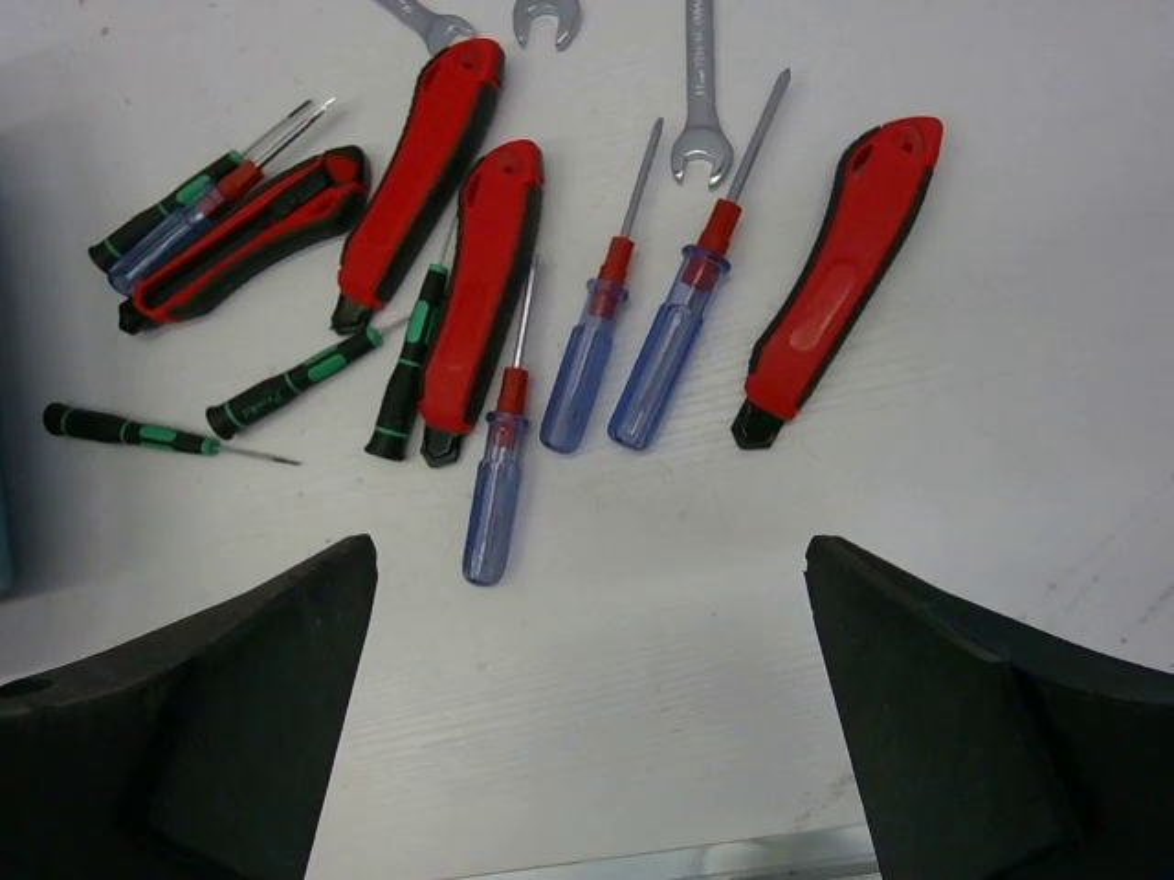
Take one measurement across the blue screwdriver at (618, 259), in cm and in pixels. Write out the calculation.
Actual size: about 16.4 cm
Edges: (555, 450), (663, 125)
Apparent size = sqrt((663 - 555)^2 + (450 - 125)^2) = 342 px
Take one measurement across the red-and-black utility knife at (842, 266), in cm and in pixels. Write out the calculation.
Actual size: about 15.4 cm
Edges: (758, 447), (911, 118)
Apparent size = sqrt((911 - 758)^2 + (447 - 118)^2) = 363 px
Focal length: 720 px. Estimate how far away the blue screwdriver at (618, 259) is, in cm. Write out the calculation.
Distance = focal length * actual size / apparent size = 720 * 16.4 / 342 = 34.5 cm
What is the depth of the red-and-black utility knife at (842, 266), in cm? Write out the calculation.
Distance = focal length * actual size / apparent size = 720 * 15.4 / 363 = 30.5 cm
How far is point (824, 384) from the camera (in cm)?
32.3
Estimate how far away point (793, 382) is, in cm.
31.0
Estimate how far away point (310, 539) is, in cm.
36.6
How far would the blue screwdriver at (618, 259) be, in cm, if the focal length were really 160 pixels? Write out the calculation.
Distance = focal length * actual size / apparent size = 160 * 16.4 / 342 = 7.7 cm
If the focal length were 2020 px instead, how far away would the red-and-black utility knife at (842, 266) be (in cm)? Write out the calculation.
Distance = focal length * actual size / apparent size = 2020 * 15.4 / 363 = 85.7 cm
